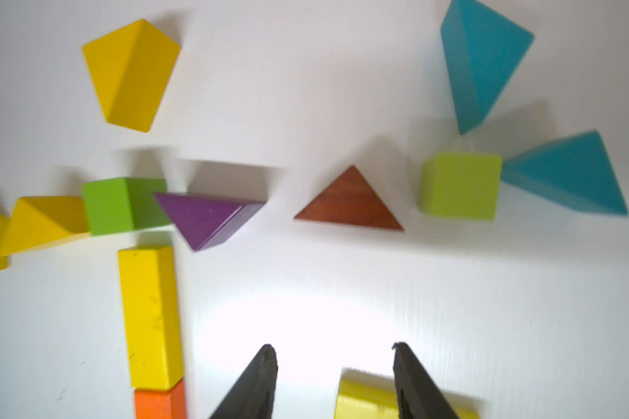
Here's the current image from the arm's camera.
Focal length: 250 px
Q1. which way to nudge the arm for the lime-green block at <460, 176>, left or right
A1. Right

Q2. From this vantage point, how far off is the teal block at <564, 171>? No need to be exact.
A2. 0.12 metres

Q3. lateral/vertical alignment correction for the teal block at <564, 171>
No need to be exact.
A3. Right: 0.12 metres, up: 0.05 metres

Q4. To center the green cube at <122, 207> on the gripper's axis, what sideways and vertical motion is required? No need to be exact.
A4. Left: 0.13 metres, up: 0.03 metres

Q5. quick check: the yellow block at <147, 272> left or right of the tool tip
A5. Left

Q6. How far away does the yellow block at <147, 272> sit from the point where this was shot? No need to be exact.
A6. 0.17 metres

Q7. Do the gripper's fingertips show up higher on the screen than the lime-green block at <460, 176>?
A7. No

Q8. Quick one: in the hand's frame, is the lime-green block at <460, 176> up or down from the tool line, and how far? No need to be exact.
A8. Up: 0.05 metres

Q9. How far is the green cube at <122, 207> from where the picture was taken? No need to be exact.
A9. 0.15 metres

